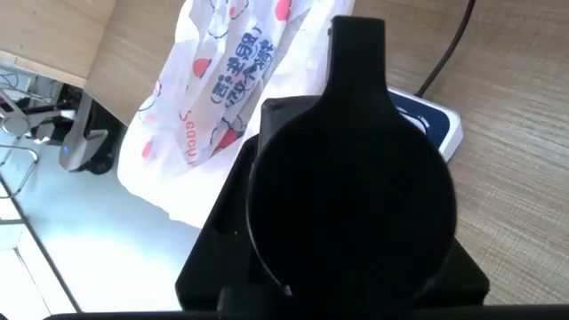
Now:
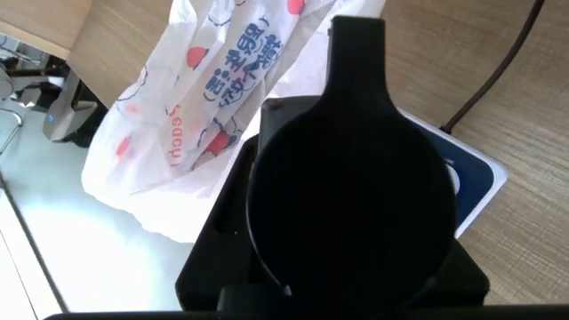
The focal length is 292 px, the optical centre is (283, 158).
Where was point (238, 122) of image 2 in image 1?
[244, 118]
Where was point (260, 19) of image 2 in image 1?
[253, 28]
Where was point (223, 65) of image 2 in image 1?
[225, 71]
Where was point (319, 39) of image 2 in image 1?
[302, 37]
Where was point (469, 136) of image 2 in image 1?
[439, 101]
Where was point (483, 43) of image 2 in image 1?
[440, 23]
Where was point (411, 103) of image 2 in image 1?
[388, 81]
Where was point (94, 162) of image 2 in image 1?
[126, 163]
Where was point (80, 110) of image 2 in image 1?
[92, 139]
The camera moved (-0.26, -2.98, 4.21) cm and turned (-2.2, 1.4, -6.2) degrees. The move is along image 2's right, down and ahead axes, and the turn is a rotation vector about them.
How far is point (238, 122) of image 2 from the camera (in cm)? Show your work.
In image 1: (244, 118)
Lens distortion: small
With the camera's turn undone = (244, 118) rotated by (2.2, -1.4, 6.2) degrees = (242, 102)
Shift in y = 102 - 122 = -20 px
Pixels from centre = 102 - 158 = -56 px
Depth = (focal length × move down - pixels from centre × move ahead) / shift = (292 × (-2.98) - (-56) × 4.21) / (-20) = (-870.16 - (-235.76)) / (-20) = -634.4 / (-20) = 31.7 cm
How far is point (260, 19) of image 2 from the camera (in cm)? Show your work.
In image 1: (253, 28)
Lens distortion: small
With the camera's turn undone = (253, 28) rotated by (2.2, -1.4, 6.2) degrees = (260, 11)
Shift in y = 11 - 19 = -8 px, too small to triangulate
Depth by eye ≈ 32.5 cm
